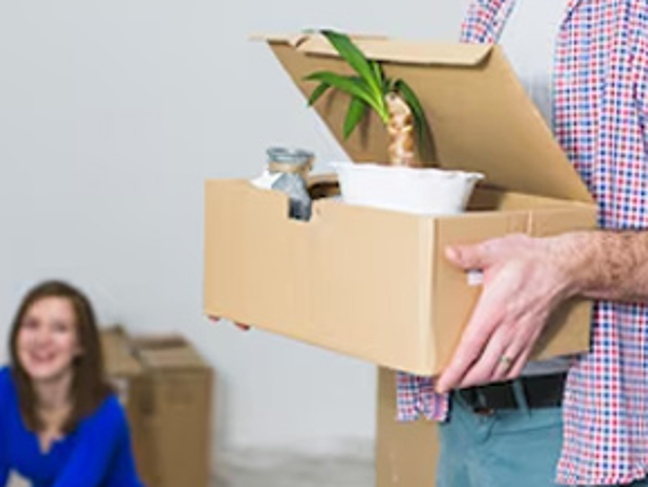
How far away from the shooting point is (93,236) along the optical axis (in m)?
3.79

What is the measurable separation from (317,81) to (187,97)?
90.5 inches

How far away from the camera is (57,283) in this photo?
8.44 ft

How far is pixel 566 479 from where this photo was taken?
4.11ft

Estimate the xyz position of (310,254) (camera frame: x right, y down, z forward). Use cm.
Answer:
(-1, 1, 125)

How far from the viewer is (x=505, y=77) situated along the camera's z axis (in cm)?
116

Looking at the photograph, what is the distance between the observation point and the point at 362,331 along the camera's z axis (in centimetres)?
120

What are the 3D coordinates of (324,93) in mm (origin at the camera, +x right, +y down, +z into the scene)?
(0, -161, 1407)

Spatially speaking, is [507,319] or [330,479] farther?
[330,479]

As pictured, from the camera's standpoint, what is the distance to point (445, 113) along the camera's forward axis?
4.24 ft

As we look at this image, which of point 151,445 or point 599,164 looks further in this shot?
point 151,445

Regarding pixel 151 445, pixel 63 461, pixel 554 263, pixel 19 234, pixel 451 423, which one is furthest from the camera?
pixel 19 234

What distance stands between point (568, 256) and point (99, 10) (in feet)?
9.09

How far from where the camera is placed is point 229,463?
363 cm

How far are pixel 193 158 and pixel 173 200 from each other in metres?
0.14

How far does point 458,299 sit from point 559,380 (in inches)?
8.1

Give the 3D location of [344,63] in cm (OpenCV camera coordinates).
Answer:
(2, -18, 133)

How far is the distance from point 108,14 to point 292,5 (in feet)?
1.73

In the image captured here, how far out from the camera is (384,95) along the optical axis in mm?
1314

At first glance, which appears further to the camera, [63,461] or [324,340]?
[63,461]

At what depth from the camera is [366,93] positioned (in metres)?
1.31

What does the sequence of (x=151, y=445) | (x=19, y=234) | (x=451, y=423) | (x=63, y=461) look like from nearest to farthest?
1. (x=451, y=423)
2. (x=63, y=461)
3. (x=151, y=445)
4. (x=19, y=234)

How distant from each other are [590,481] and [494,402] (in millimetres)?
127
